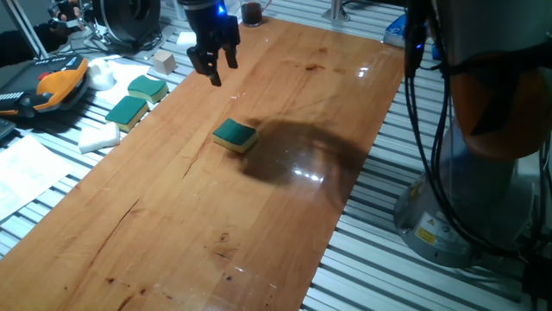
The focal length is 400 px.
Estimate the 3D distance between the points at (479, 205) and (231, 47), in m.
0.548
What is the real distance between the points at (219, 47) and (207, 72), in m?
0.059
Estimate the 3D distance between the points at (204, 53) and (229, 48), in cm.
6.7
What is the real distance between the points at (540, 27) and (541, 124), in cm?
11.2
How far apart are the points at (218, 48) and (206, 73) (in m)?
0.058
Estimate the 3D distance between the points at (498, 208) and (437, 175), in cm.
10.7
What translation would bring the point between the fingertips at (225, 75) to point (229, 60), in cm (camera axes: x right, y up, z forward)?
0.8, 3.4, 1.0
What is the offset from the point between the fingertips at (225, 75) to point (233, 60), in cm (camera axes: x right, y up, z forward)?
1.6, 3.2, 0.5
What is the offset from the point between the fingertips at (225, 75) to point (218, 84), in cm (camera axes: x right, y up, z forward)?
-1.0, -2.4, -3.0
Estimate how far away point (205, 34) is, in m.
0.742
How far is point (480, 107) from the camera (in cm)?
48.7
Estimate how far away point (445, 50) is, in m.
0.509
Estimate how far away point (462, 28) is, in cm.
47.4
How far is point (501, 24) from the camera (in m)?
0.448
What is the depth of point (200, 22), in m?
0.716
